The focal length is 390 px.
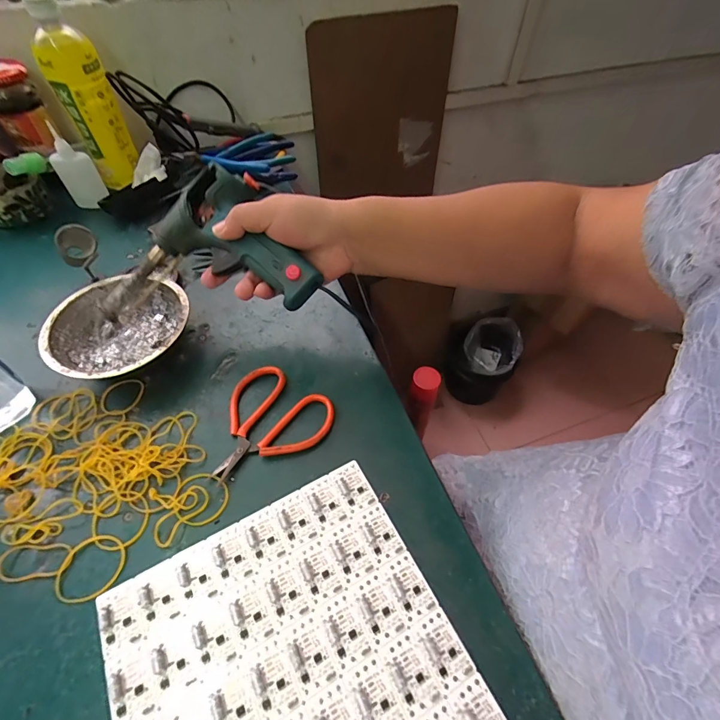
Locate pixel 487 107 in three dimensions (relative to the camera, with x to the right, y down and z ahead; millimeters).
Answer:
(215, -424, 652)

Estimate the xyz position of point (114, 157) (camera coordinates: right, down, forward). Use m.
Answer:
(-0.326, -0.269, 0.516)

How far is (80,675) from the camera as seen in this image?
241mm

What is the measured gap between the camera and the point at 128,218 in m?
0.497

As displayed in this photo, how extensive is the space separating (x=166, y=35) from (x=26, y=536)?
598 mm

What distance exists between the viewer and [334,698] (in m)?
0.236

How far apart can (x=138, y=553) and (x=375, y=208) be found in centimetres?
31.5

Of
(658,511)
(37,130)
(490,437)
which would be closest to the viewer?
(658,511)

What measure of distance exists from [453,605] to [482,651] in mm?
29

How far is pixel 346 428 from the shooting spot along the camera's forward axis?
0.347m

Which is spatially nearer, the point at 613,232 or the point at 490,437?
the point at 613,232

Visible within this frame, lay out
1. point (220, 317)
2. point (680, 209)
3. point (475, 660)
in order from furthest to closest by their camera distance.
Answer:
point (220, 317), point (475, 660), point (680, 209)

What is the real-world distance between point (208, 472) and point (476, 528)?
245 mm

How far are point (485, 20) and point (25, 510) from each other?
0.794 metres

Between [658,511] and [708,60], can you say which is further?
[708,60]

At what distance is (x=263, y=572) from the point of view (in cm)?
27.6

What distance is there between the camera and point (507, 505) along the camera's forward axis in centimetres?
33.7

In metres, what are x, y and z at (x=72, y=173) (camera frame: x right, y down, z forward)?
(-0.362, -0.234, 0.488)

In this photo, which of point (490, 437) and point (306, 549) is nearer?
point (306, 549)

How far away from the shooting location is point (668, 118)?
0.799 metres

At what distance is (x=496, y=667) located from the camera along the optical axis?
0.807ft

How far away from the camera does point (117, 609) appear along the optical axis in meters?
0.261

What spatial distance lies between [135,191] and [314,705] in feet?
1.876
